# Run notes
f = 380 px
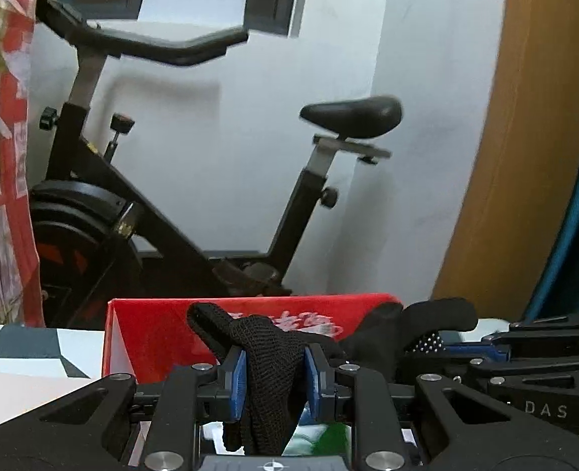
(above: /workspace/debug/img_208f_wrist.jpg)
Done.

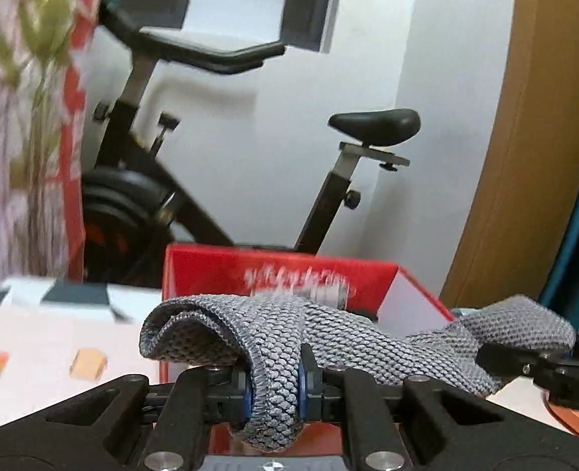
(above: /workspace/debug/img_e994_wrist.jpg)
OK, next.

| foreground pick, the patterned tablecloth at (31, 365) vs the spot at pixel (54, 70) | The patterned tablecloth at (31, 365). |
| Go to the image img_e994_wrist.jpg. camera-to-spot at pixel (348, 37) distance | 110.4 cm. |
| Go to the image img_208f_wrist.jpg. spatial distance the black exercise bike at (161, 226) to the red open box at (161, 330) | 55.7 cm. |
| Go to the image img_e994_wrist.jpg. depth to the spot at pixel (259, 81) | 111.4 cm. |
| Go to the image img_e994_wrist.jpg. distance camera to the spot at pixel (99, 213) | 86.7 cm. |
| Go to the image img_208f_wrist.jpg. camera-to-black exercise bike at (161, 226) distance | 84.6 cm. |
